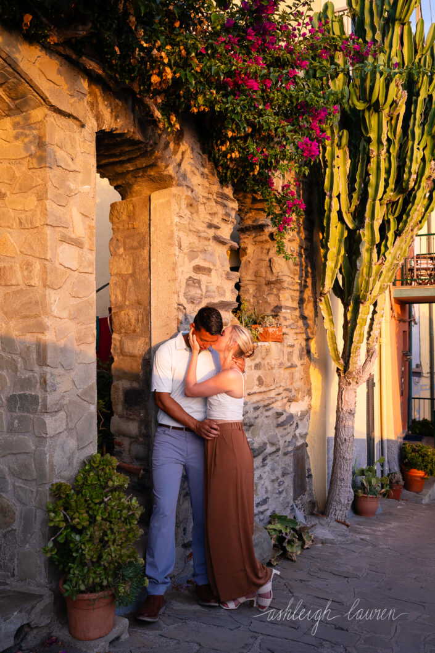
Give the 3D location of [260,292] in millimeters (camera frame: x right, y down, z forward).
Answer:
(463, -365, 5551)

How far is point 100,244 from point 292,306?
9.93 feet

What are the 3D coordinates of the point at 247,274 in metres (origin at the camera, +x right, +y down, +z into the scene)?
(0.33, -0.57, 5.62)

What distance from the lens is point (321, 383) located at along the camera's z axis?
642cm

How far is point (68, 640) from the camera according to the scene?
256 centimetres

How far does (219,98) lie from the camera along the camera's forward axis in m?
3.36

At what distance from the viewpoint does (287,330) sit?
5520 mm

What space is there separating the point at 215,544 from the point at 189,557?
2.18ft

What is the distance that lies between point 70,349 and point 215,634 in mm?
1803

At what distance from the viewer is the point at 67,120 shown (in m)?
2.80

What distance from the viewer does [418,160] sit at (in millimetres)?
5359

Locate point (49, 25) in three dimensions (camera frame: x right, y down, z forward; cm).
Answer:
(-81, -144, 245)

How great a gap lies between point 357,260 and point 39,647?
4.57m

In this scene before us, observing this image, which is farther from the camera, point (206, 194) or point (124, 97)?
point (206, 194)

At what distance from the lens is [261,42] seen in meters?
3.59

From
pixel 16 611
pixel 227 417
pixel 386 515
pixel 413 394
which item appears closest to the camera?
pixel 16 611

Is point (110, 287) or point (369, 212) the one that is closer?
point (110, 287)

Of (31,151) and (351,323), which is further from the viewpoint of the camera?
(351,323)

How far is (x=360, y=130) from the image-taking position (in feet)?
18.3

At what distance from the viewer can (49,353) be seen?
8.64 feet

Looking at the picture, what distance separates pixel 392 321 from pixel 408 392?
313 centimetres

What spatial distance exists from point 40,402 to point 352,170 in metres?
4.48

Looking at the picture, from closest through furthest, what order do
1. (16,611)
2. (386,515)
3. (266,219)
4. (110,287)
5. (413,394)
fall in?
(16,611) < (110,287) < (266,219) < (386,515) < (413,394)
